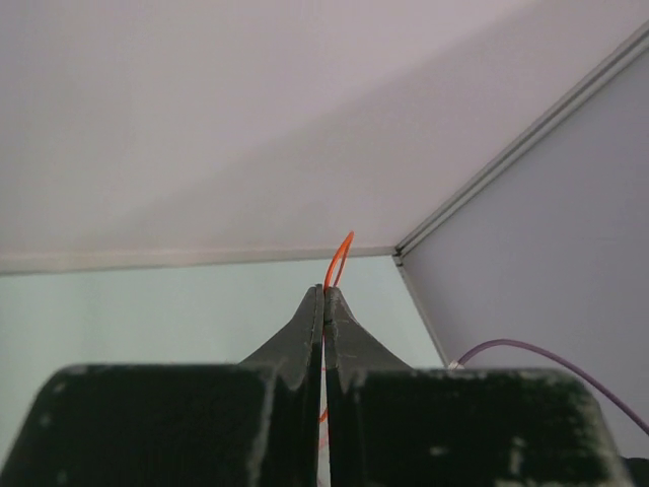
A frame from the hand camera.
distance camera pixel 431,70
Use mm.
Roughly 560 mm
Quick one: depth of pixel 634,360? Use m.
Roughly 0.678 m
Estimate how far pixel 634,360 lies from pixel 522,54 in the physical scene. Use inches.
Roughly 21.6 in
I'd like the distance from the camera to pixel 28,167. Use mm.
Roughly 457 mm
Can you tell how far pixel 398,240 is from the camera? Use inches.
Roughly 41.5 in
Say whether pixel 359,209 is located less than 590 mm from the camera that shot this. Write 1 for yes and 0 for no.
0
